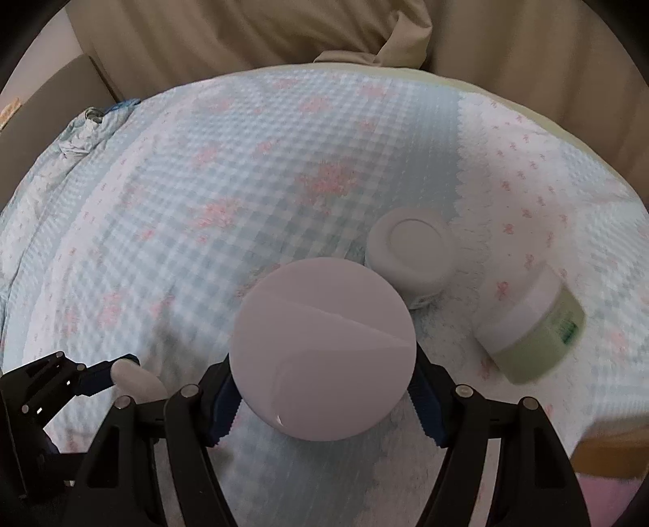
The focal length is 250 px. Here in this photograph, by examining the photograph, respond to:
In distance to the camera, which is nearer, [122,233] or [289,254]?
[289,254]

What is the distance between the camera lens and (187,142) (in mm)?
284

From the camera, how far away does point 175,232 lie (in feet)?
0.695

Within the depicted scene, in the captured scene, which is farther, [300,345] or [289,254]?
[289,254]

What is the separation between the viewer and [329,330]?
0.090 m

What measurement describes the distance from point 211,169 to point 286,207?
12.2 cm

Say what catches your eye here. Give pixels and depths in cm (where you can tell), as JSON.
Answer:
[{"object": "crumpled cloth", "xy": [84, 134]}, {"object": "white round jar", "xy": [412, 255], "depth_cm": 12.9}, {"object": "case", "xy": [137, 379]}, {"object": "white lid", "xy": [322, 348], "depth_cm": 8.7}]

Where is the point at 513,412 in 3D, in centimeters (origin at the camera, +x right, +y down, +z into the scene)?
(7.1, 5.1, 6.2)

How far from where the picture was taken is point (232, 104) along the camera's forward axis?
318 mm

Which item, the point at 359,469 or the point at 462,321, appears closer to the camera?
the point at 359,469

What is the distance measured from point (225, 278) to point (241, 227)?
49mm

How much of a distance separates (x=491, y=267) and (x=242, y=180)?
9.54 inches

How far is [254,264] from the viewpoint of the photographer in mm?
189

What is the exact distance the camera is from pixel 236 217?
211mm

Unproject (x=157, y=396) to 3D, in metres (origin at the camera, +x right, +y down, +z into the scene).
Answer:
(-0.101, 0.073, 0.112)

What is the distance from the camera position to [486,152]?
213 mm

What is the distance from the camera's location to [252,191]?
0.222 meters

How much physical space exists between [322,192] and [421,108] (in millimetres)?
206
